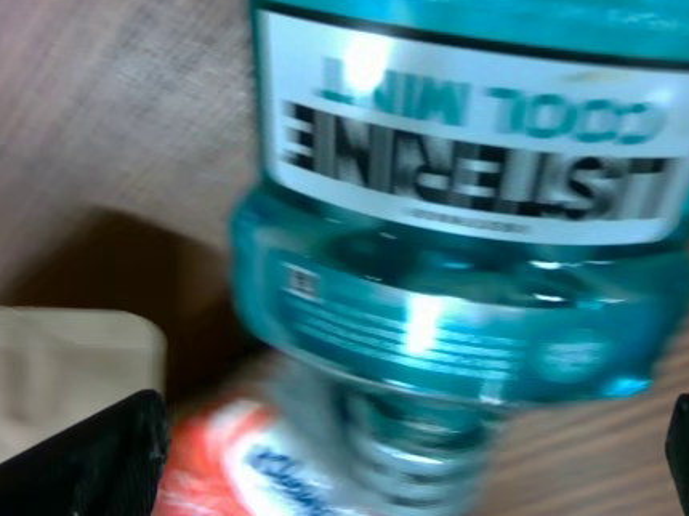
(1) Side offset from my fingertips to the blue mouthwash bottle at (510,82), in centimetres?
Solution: 1.1 cm to the right
